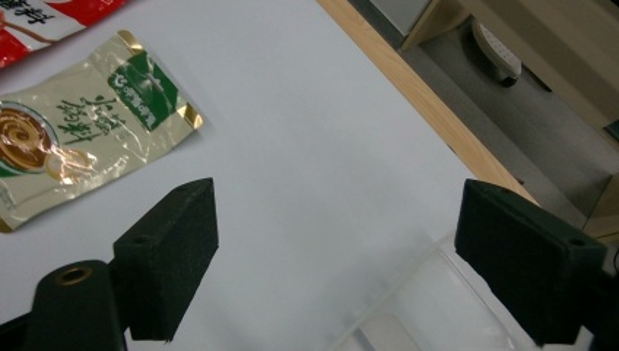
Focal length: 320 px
[INFO] sensor-to-point (304, 208) distance: 13 inches
[INFO] sensor-to-beige packet seen at (72, 138) distance: 11 inches
[INFO] sensor-to-point (340, 236) distance: 13 inches
